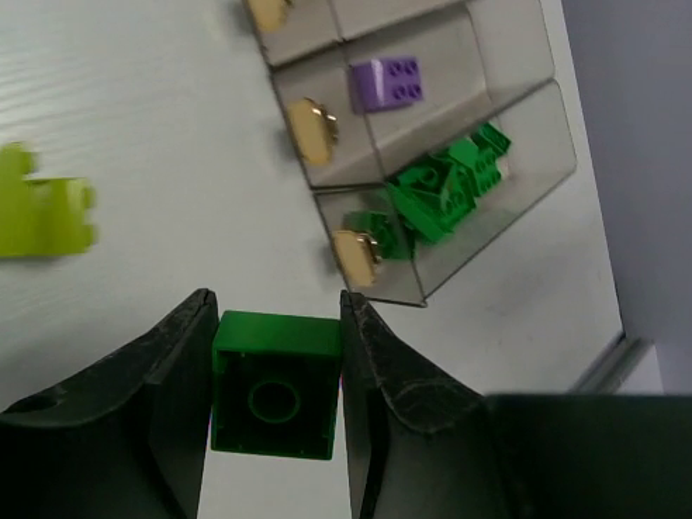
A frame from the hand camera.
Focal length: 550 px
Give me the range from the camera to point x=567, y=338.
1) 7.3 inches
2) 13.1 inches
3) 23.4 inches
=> 3)
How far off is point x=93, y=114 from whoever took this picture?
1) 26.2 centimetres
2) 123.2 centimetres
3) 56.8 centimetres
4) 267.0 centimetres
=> 1)
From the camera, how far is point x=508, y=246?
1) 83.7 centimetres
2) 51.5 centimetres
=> 2)
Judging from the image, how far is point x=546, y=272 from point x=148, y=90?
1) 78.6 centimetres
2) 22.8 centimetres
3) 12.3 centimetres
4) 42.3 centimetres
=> 4)
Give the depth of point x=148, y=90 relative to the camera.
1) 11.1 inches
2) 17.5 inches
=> 1)
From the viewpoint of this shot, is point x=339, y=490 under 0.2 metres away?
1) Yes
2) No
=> 2)
